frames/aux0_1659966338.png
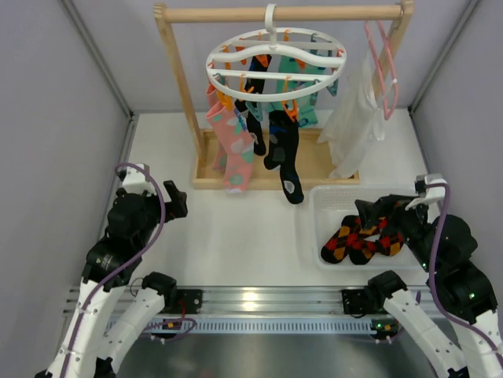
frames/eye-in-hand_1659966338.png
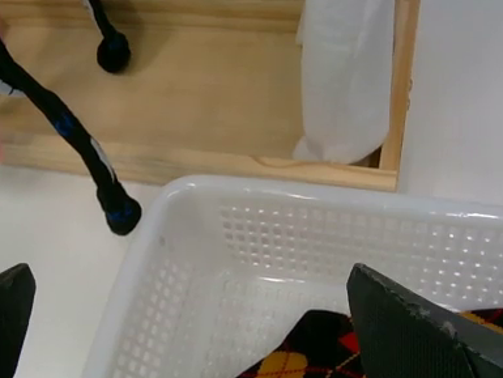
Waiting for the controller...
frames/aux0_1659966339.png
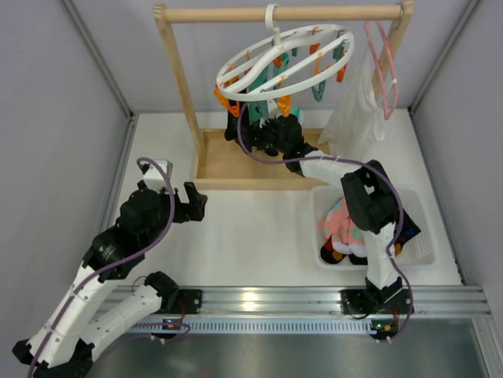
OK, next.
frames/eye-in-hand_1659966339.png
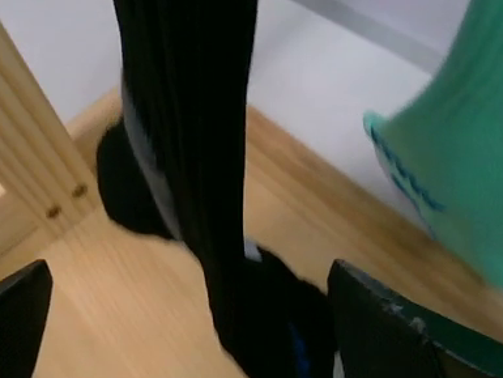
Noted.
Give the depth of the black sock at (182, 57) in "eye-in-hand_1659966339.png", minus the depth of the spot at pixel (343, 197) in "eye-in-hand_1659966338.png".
-29.3 centimeters
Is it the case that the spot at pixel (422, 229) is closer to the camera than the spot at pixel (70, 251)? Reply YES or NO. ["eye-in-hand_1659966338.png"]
YES
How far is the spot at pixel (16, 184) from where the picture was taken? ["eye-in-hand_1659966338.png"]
55.5 centimeters
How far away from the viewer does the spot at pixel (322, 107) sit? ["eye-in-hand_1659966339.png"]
37.8 centimeters
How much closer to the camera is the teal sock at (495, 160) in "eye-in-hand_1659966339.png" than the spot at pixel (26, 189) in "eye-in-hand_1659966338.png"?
37.1 centimeters
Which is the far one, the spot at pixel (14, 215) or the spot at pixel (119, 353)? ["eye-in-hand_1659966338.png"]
the spot at pixel (14, 215)
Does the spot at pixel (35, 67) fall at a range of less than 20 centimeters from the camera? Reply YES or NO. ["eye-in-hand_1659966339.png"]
NO
